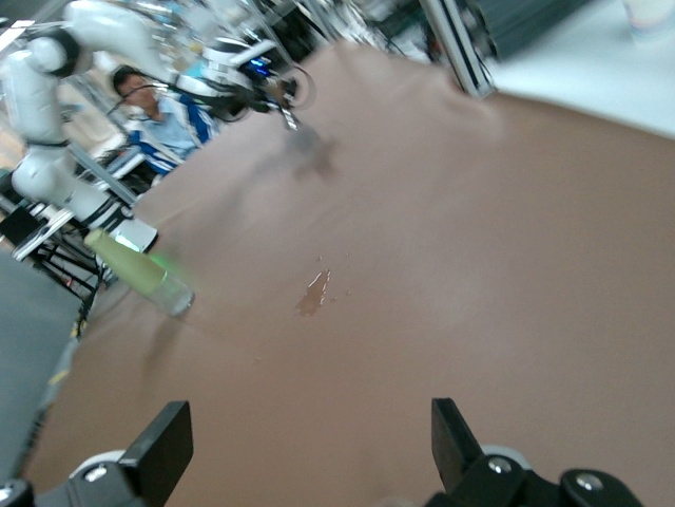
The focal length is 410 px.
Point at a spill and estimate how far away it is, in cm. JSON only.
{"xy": [310, 303], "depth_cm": 65.6}
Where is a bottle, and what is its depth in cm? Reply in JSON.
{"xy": [134, 268], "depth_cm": 80.4}
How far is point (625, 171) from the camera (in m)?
0.479
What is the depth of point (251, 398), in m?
0.591
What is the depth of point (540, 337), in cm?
41.0
